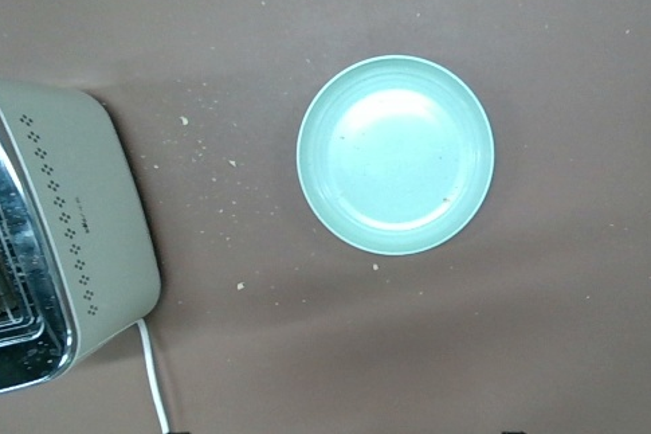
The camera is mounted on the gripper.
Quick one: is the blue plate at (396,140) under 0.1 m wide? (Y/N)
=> N.
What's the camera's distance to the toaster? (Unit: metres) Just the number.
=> 0.393
